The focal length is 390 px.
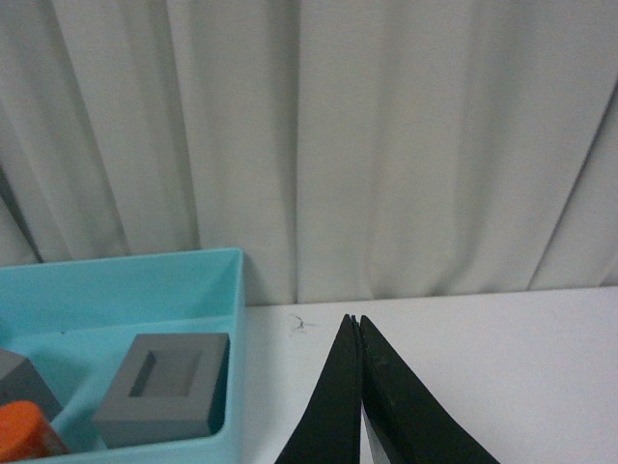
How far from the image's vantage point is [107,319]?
48.0cm

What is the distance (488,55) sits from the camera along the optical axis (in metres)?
0.36

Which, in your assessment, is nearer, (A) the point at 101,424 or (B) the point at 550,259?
(A) the point at 101,424

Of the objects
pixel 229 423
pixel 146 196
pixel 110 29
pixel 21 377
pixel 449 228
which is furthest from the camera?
pixel 449 228

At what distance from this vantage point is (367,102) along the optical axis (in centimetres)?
35.2

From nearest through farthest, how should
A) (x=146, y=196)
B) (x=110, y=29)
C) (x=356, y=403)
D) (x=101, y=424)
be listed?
(x=356, y=403)
(x=101, y=424)
(x=110, y=29)
(x=146, y=196)

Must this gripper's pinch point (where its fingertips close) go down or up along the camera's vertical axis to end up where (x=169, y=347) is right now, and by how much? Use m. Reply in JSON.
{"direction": "down", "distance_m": 0.080}

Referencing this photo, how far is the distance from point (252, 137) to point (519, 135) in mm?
269

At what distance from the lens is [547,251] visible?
486mm

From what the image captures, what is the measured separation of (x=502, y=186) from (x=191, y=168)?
13.19 inches

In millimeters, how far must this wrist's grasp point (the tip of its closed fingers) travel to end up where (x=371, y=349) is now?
18

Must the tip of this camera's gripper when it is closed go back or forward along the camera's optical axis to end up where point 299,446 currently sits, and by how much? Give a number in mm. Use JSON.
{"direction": "back", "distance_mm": 40}

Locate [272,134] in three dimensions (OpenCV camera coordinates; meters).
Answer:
(-0.037, -0.102, 0.385)

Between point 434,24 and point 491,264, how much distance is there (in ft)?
0.99

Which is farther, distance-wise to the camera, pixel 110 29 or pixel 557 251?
pixel 557 251

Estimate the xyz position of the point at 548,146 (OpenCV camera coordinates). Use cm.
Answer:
(24.6, -9.3, 39.1)

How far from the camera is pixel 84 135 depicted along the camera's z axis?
0.39 metres

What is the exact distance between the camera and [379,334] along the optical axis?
89 mm

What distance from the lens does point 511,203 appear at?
43.6cm

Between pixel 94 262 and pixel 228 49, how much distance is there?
283 mm

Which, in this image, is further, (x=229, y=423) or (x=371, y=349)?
(x=229, y=423)

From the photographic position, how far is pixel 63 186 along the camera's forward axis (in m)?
0.40

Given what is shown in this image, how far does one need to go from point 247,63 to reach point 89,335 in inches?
14.91

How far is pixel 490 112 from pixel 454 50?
0.248 ft

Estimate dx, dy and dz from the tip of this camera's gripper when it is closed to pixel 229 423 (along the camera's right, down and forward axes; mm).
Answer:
(-64, 108, 166)

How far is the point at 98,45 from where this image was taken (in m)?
0.33

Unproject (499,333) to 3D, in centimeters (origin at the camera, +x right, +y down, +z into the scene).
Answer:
(23.3, 12.0, 46.9)
